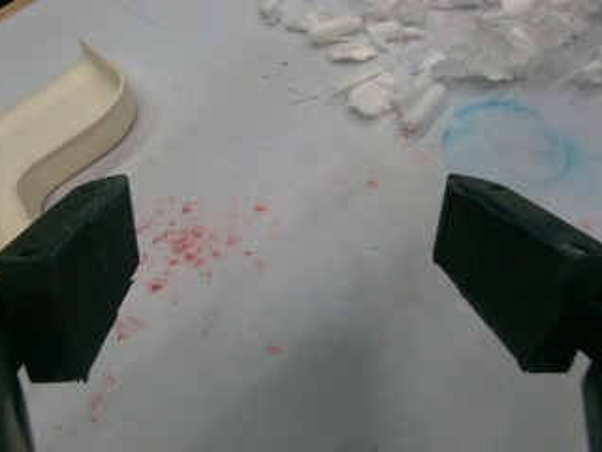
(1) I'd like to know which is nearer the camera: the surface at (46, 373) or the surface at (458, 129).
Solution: The surface at (46, 373)
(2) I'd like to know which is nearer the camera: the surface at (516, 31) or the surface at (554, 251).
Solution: The surface at (554, 251)
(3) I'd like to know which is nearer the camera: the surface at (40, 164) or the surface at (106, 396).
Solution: The surface at (106, 396)
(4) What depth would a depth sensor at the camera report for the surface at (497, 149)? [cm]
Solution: 16.4 centimetres
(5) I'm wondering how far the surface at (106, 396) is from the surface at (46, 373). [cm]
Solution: 7.0 centimetres
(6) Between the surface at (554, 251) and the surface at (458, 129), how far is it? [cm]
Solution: 11.2 centimetres
